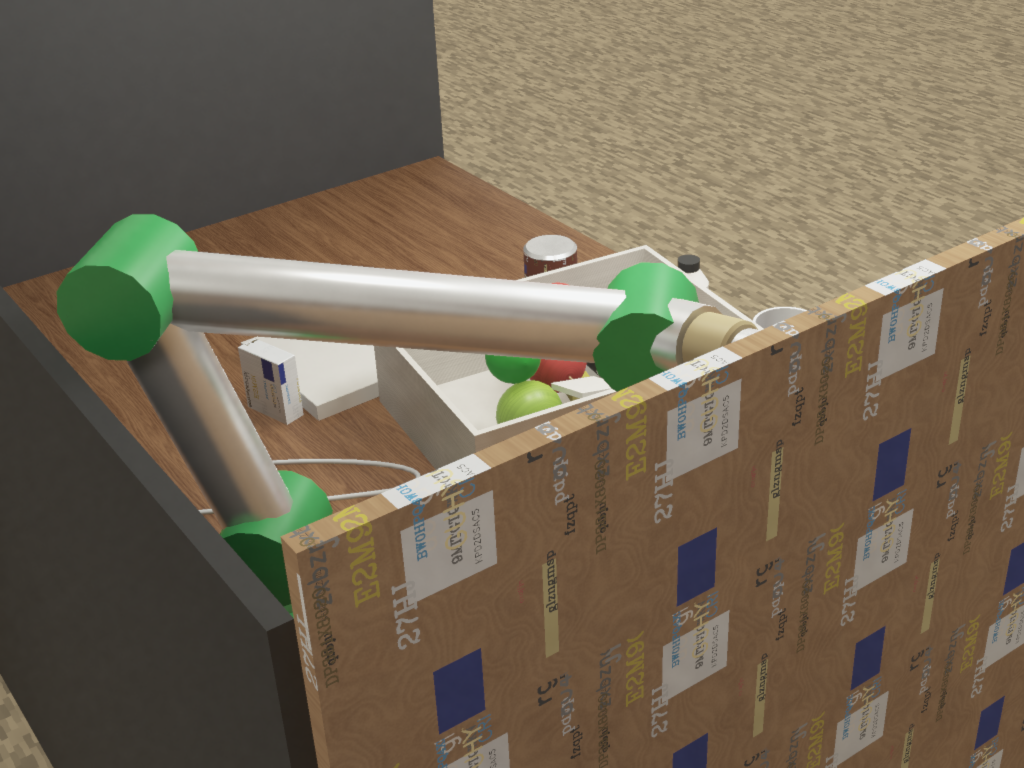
How far is point x=490, y=408 from me, looking through this camera?
Answer:
Depth: 6 feet.
How far is the tile near x=581, y=386 from me, looking through this camera?
Answer:
Depth: 5 feet.
How far is the box near x=271, y=381 from me, looking through this camera?
Answer:
Depth: 6 feet.
